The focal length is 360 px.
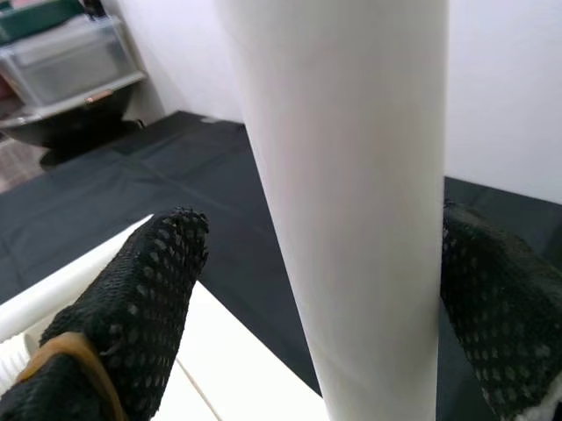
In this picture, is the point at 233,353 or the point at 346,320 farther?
the point at 233,353

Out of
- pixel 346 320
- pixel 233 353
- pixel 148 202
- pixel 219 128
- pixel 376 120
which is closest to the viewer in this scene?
pixel 376 120

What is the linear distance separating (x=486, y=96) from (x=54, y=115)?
0.858m

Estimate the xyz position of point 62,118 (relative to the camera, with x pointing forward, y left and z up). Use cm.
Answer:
(83.1, 50.3, 20.6)

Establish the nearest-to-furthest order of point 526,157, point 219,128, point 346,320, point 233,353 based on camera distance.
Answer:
1. point 346,320
2. point 233,353
3. point 526,157
4. point 219,128

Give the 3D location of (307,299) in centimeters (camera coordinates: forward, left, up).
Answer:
(7.9, -0.6, -2.0)

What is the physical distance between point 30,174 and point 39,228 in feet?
2.284

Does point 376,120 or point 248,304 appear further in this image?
point 248,304

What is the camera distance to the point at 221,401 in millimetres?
228

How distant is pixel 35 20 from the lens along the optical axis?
2.577ft

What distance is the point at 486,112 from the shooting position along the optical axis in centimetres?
35.8

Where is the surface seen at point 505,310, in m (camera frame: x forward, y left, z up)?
(0.063, -0.040, -0.018)

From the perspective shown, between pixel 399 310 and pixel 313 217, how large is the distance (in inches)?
1.08

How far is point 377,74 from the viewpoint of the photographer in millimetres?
52

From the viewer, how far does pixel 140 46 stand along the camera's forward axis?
33.77 inches

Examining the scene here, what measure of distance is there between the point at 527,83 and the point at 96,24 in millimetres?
874

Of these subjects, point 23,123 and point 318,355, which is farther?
point 23,123

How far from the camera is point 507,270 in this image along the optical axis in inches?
2.51

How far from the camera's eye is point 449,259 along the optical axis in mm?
78

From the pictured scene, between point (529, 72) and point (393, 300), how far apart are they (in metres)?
0.344

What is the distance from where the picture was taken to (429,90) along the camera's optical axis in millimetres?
56

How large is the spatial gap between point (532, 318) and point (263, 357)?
8.17 inches

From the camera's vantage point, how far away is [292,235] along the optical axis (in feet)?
0.232
